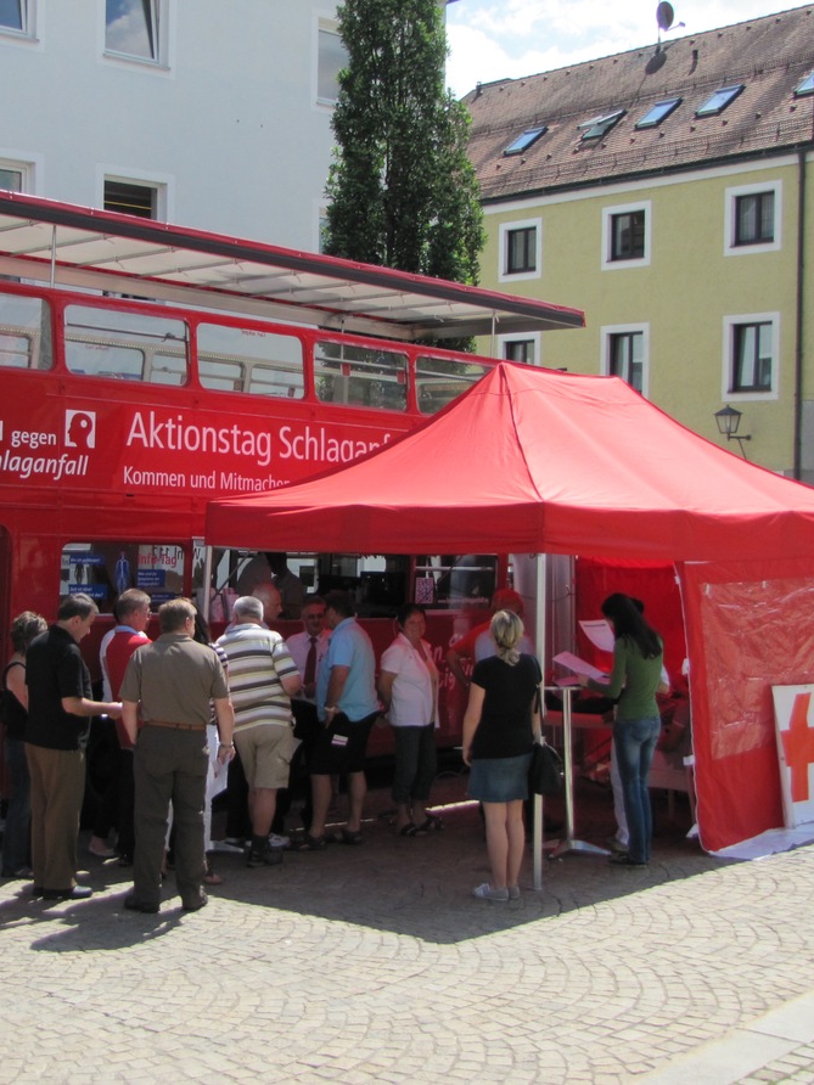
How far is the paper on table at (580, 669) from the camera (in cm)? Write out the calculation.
Endpoints: (555, 655), (608, 681)
Actual size ≈ 41.4 cm
Apparent size = √((608 − 555)² + (681 − 655)²) = 59 px
Focal length ≈ 1420 px
Distance from the camera = focal length × actual size / apparent size = 1420 × 41.4 / 59 = 996.4 cm
